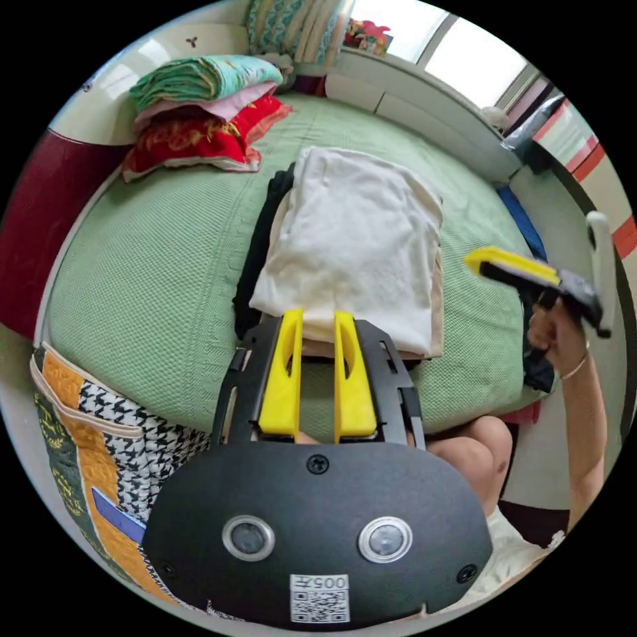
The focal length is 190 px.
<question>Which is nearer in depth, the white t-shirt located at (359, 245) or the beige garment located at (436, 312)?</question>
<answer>the white t-shirt</answer>
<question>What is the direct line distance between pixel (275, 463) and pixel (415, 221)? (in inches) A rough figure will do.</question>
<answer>around 15 inches</answer>
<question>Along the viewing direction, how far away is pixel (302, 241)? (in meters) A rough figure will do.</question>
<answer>around 0.22 meters</answer>
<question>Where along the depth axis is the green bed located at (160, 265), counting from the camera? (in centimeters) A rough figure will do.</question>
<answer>around 25 centimeters</answer>
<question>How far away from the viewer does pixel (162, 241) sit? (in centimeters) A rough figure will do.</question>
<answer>around 26 centimeters</answer>
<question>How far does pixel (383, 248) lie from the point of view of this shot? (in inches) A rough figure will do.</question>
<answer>around 10 inches</answer>
